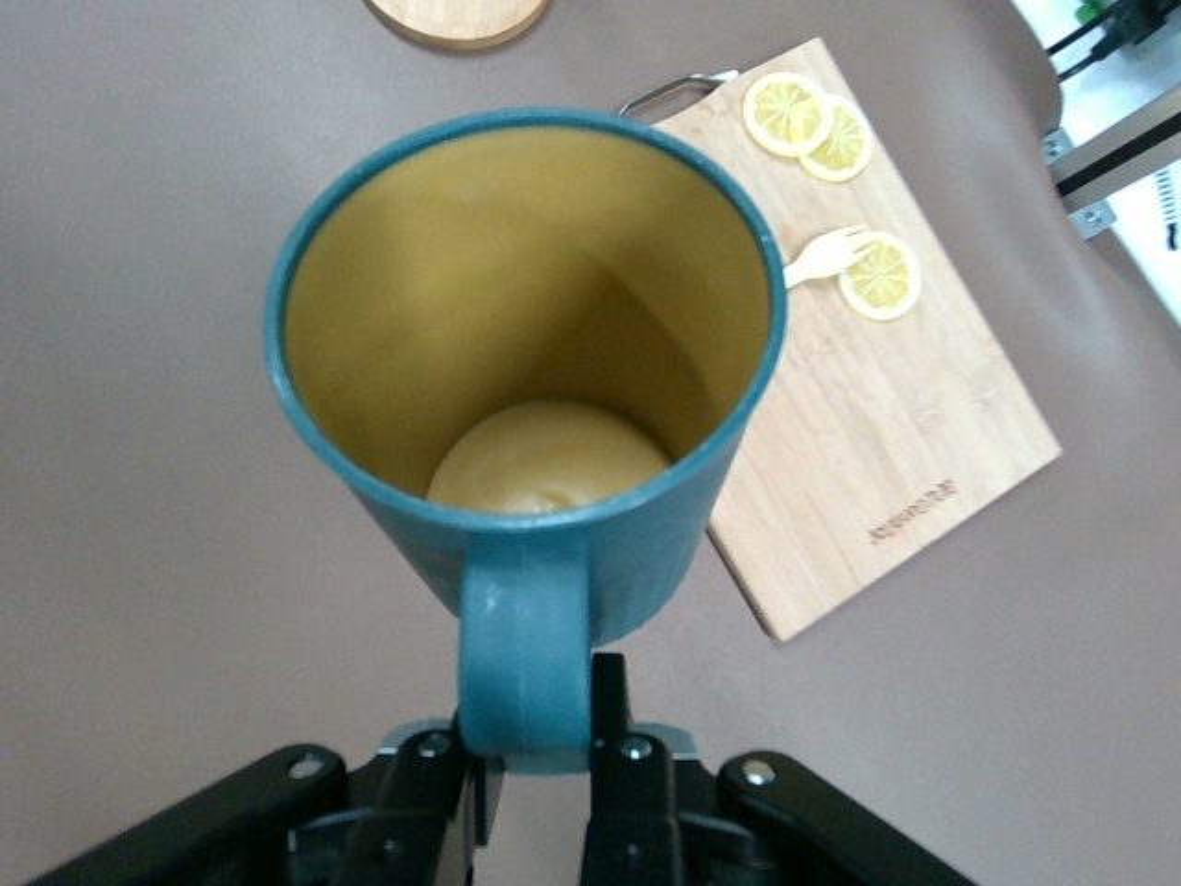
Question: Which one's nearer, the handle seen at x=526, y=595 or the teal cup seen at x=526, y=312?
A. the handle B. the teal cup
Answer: A

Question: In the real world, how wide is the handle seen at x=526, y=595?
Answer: 2 centimetres.

